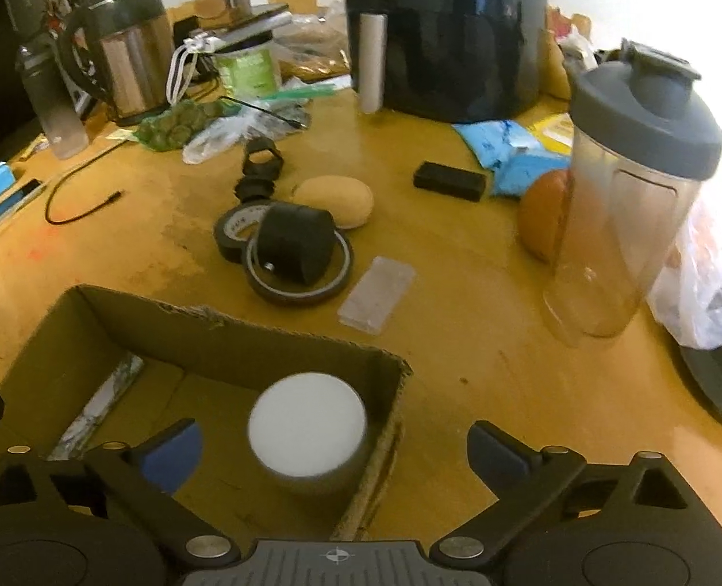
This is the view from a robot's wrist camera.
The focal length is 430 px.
In terms of depth, which comes first from the camera: the shaker bottle at (x=629, y=197) or pixel (x=103, y=15)?

The shaker bottle at (x=629, y=197).

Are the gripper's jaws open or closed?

The gripper is open, with its two jaws spread apart.

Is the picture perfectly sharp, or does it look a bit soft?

The picture looks a bit soft, with fine details slightly blurred.

Depth check: which is nearer the camera, pixel (x=247, y=76) or the air fryer at (x=445, y=19)?

The air fryer at (x=445, y=19).

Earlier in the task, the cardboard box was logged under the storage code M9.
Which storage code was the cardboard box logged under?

The cardboard box was logged under storage code M9.

What is the depth value of pixel (x=388, y=317)?

308mm.

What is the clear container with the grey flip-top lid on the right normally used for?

Mixing and carrying drinks

